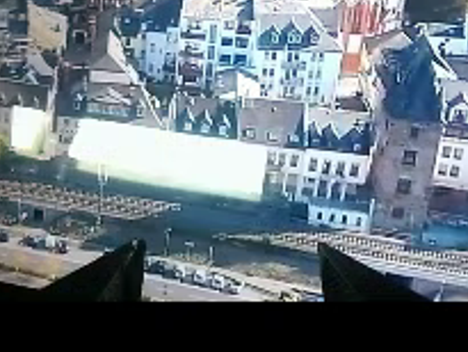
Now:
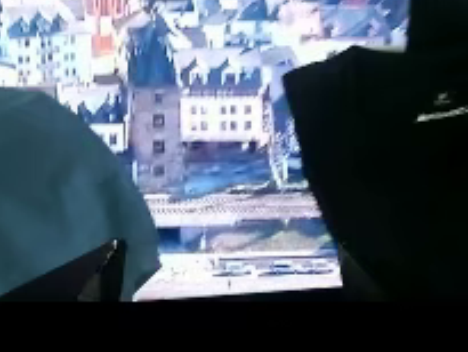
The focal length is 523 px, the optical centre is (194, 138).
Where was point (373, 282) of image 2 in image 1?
on the gripper
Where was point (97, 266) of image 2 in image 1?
on the gripper
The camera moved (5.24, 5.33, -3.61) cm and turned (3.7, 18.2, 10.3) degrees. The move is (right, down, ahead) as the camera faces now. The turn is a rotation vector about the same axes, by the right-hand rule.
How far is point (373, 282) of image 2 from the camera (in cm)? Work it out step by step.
Same point in image 1: it moves with the camera, so can't triangulate
Estimated depth ≈ 15.6 cm
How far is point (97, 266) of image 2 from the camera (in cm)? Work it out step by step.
Same point in image 1: it moves with the camera, so can't triangulate
Estimated depth ≈ 16.6 cm
